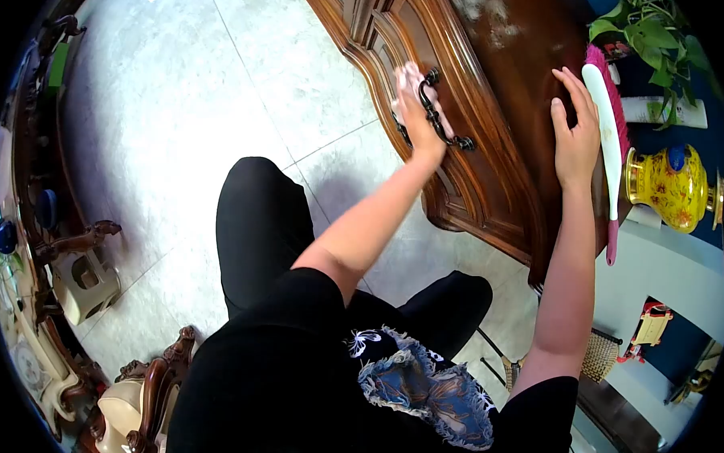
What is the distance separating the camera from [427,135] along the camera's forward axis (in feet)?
1.186

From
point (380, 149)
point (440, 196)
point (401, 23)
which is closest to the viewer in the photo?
point (401, 23)

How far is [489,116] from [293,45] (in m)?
0.659

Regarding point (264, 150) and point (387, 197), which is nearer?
point (387, 197)

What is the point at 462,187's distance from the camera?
0.478m

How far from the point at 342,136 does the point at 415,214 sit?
1.077 feet

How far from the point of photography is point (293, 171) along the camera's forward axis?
27.35 inches

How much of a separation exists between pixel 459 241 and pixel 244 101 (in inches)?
33.29

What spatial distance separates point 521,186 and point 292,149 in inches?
23.86

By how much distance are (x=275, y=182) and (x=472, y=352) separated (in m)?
1.141

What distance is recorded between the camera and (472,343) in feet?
3.254

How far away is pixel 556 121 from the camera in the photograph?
20.4 centimetres

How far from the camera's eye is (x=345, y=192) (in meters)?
0.727

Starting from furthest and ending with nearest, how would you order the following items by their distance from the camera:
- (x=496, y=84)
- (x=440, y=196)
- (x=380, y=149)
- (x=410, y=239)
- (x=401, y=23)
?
(x=410, y=239) > (x=380, y=149) > (x=440, y=196) > (x=401, y=23) > (x=496, y=84)

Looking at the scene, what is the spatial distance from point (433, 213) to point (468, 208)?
18.8 centimetres

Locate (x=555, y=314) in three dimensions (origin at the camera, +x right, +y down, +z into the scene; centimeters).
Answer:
(25.6, 11.8, 23.8)

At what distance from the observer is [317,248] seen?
324 mm

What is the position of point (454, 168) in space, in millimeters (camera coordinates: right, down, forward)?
(185, -115, 460)

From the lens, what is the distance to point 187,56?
51.4 cm

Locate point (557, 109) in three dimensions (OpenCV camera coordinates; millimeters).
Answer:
(235, -140, 201)

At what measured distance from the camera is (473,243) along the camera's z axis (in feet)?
2.779

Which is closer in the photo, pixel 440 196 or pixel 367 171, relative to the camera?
pixel 440 196

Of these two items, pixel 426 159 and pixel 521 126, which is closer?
pixel 521 126
